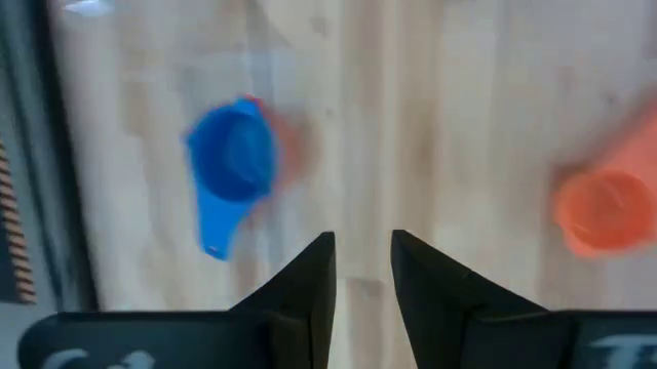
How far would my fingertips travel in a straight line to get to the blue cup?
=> Distance is 8.5 inches.
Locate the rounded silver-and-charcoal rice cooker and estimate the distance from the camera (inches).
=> This photo doesn't show any rounded silver-and-charcoal rice cooker.
